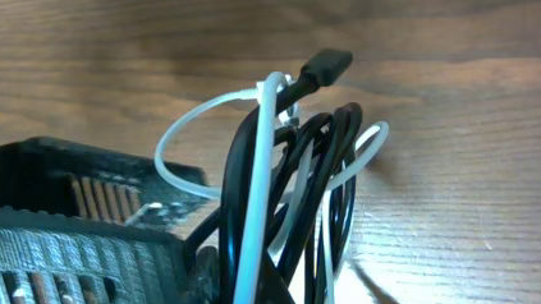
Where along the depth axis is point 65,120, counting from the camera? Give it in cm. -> It's roughly 32.7 cm from the lens.
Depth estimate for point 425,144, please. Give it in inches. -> 9.6 in from the camera.
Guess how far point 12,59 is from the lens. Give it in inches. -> Somewhere near 13.5 in.
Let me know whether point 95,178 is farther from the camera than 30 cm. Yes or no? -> No.
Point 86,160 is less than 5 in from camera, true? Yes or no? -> No.
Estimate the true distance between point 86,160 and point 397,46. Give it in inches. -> About 7.1 in.
